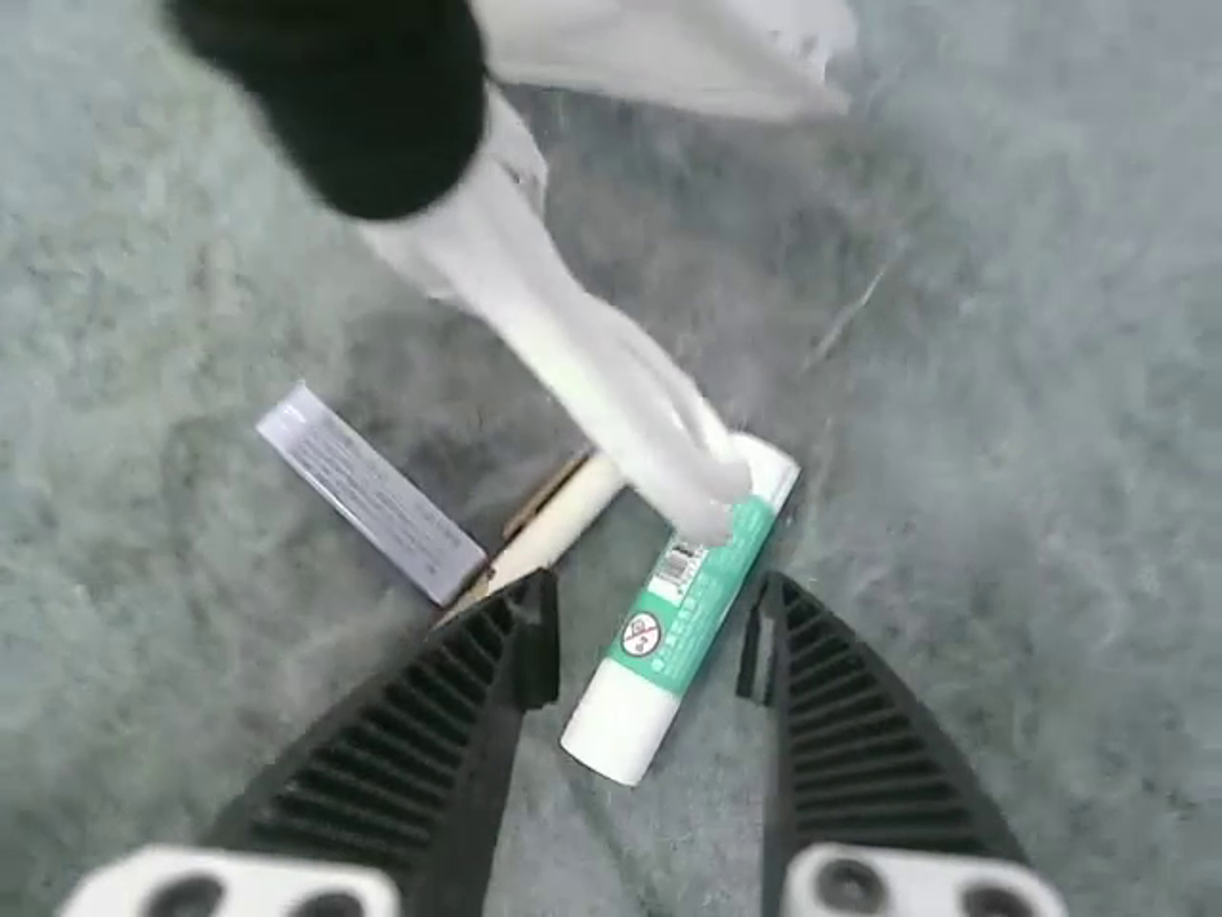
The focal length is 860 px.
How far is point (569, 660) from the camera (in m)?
0.20
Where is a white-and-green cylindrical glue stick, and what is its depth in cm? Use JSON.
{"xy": [673, 612], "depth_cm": 18.6}
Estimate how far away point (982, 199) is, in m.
0.23
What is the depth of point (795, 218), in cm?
22.8
